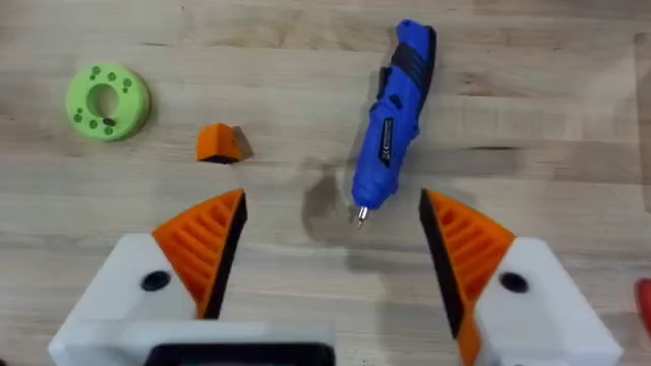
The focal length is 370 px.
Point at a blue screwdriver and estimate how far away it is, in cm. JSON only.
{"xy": [405, 76], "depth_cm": 38.8}
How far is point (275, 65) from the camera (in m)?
0.430
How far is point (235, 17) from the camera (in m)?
0.431
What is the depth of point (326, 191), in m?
0.430
